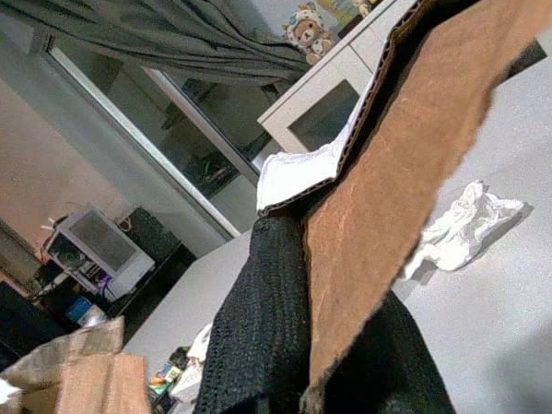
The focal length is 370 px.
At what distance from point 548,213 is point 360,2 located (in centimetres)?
103.1

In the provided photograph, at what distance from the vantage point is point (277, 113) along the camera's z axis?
1.124 m

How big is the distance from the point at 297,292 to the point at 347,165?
1.08 inches

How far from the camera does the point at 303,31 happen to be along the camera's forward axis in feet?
3.914

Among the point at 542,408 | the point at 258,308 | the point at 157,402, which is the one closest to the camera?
the point at 258,308

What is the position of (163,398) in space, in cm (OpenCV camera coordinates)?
(-14.8, 25.2, 49.4)

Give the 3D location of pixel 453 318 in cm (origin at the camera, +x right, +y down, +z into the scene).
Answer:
(12.4, 7.8, 26.1)

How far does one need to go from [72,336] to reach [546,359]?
27.4 cm

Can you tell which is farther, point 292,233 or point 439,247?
point 439,247

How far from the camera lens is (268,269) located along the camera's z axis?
6.7cm

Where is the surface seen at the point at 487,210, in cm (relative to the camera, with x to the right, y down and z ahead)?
(18.0, 0.3, 31.6)

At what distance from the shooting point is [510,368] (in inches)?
8.19

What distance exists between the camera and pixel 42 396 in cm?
21.4

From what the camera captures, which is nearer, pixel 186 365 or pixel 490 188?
pixel 490 188

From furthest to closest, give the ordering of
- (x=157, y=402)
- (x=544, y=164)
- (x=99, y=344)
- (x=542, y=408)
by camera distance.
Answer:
1. (x=157, y=402)
2. (x=544, y=164)
3. (x=99, y=344)
4. (x=542, y=408)

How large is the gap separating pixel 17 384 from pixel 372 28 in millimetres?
930

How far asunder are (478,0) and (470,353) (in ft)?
0.751

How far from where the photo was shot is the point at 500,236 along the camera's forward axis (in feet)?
0.933

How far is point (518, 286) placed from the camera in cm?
24.3

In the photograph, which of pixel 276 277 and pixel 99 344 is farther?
pixel 99 344

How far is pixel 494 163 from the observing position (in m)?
0.369

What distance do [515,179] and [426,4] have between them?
32.1cm

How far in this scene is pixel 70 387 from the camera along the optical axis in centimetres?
20.7
